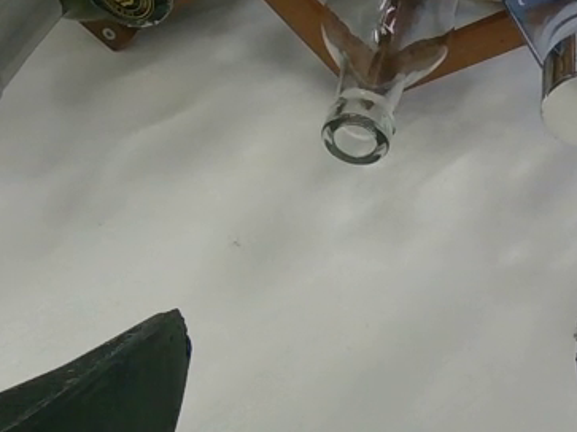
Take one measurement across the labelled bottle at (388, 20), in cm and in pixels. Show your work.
Actual size ≈ 6.4 cm
Edges: (327, 6), (448, 34)
Size in the image = √((448 - 327)² + (34 - 6)²) = 124 px
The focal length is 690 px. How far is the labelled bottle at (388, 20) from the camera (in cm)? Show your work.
Depth = focal length × actual size / size in the image = 690 × 6.4 / 124 = 35.6 cm
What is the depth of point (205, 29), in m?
0.419
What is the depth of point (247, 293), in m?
0.322
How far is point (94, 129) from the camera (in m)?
0.362
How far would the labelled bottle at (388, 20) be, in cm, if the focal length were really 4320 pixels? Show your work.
Depth = focal length × actual size / size in the image = 4320 × 6.4 / 124 = 223.0 cm
